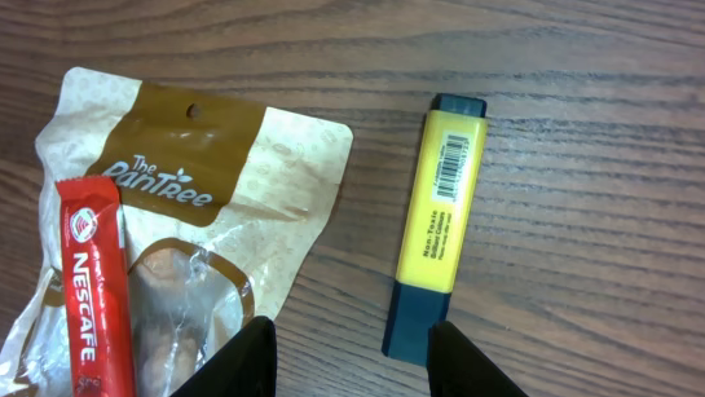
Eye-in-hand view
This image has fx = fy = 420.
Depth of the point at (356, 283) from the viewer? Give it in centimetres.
about 19.9 centimetres

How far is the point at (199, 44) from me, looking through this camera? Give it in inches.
about 8.1 inches

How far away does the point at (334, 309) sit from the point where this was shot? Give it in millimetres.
about 202 millimetres

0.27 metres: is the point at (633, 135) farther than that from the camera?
nope

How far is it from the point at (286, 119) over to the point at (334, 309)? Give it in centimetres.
about 9.3 centimetres

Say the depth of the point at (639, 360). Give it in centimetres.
about 17.9 centimetres

